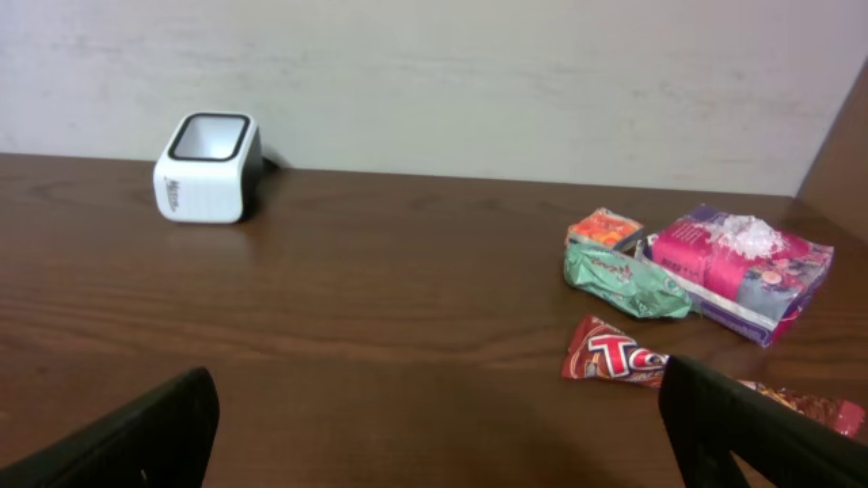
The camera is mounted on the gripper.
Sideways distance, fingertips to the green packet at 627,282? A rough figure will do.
Right by 17 cm
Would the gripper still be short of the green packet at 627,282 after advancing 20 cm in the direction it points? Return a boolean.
True
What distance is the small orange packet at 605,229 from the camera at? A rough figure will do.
45 cm
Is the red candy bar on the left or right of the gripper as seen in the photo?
Right
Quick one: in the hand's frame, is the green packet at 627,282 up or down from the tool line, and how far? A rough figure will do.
Down by 12 cm
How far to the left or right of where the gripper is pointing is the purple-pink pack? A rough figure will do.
Right by 26 cm
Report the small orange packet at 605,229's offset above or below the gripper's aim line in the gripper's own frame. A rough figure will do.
Down by 10 cm
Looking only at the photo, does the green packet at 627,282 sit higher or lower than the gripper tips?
Higher
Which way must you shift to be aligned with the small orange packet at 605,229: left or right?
Right
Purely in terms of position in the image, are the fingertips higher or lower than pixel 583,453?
Higher
